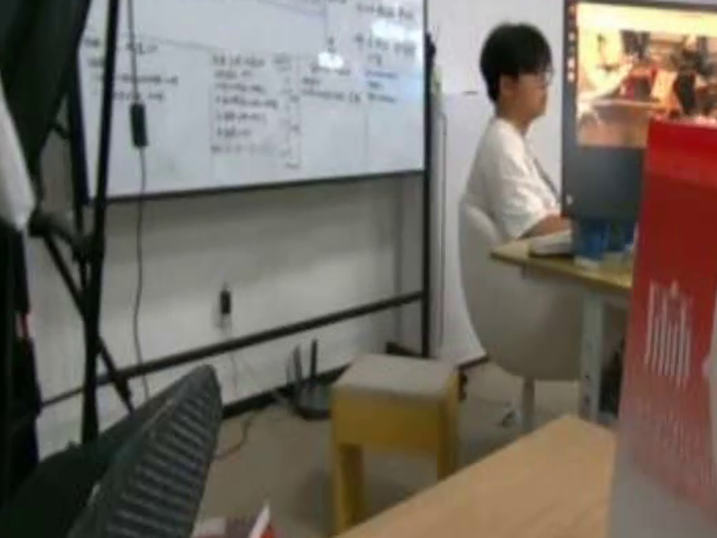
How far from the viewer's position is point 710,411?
32.3cm

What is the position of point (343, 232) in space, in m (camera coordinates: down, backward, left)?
(-0.116, -2.979, 0.062)

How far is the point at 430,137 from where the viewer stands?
2.98 meters

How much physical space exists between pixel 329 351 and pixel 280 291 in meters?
0.35

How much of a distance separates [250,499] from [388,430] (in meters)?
0.63

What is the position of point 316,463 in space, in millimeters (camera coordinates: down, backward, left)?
(543, -2469, 153)

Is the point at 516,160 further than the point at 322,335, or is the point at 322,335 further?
the point at 322,335

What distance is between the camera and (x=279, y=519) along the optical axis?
2170mm

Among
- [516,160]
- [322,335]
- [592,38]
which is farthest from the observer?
[322,335]

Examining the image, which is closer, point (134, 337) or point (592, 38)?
point (592, 38)

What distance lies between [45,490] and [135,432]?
0.01 metres

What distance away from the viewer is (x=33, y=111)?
95.4 cm

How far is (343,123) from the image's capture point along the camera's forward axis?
265.9 cm

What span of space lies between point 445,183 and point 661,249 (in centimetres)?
268.0

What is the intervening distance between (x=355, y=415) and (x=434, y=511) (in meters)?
1.30

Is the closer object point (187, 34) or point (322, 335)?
point (187, 34)

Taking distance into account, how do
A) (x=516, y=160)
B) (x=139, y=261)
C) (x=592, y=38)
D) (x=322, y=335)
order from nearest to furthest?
(x=592, y=38) → (x=516, y=160) → (x=139, y=261) → (x=322, y=335)

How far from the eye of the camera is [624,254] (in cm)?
152.3

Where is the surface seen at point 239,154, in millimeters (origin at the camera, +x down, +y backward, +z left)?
(-295, -2401, 410)

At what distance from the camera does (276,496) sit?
7.493ft

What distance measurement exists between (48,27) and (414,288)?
8.028 feet

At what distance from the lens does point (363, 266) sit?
3090 mm

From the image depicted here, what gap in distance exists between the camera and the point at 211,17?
2.27 meters
